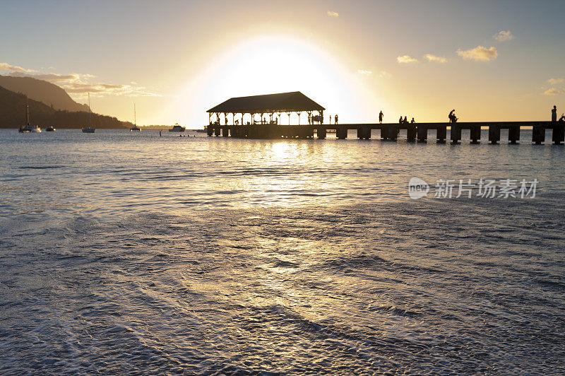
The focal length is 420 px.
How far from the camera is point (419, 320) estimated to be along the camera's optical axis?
3.69 meters

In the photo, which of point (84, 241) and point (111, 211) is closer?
point (84, 241)

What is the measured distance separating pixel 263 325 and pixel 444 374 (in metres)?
1.48

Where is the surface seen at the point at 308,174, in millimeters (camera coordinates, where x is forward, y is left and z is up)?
(18016, -1123, 584)

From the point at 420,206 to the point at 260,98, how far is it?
59.2m

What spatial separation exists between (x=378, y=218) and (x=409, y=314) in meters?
4.86

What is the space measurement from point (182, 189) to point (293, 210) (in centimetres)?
510

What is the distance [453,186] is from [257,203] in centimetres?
680

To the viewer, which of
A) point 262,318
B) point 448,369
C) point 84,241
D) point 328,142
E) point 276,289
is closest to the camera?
point 448,369

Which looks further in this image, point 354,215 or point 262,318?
point 354,215

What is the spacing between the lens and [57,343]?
333 cm

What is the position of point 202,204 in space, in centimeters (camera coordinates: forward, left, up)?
(1052, 198, -41)

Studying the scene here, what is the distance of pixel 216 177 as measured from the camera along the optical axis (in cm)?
1708

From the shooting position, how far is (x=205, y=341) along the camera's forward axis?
3357 millimetres

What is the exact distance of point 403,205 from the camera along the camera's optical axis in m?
10.2

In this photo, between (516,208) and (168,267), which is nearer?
(168,267)

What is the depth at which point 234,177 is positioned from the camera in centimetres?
1670

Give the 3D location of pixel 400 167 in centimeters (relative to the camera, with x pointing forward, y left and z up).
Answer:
(2045, -566, 97)

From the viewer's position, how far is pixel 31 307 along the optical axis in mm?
4062

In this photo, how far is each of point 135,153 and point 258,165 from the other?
56.9 ft

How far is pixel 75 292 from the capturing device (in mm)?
4453

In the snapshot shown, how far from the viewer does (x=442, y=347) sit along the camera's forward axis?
3.22m

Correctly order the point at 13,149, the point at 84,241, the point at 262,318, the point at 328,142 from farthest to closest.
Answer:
the point at 328,142, the point at 13,149, the point at 84,241, the point at 262,318
